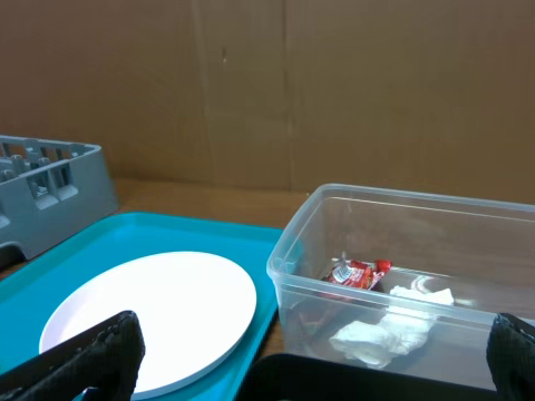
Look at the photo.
* **sensor-to-plate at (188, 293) distance:** 38 cm
* **lateral correction for the plate:** Left: 13 cm
* **depth reading for the teal tray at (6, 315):** 36 cm
* **the teal tray offset left or right of the gripper:** Left: 31 cm
